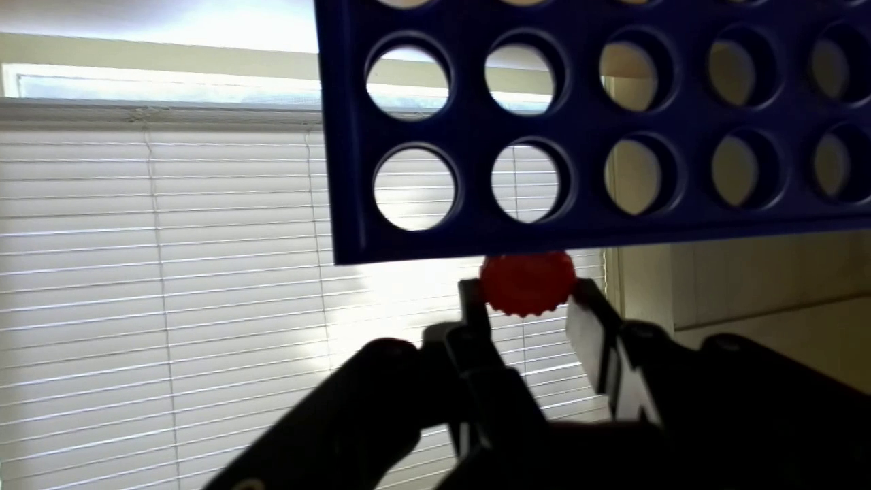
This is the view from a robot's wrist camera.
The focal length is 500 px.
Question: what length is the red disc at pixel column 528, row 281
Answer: Roughly 30 millimetres.

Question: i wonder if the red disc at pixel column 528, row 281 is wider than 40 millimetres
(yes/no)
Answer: No.

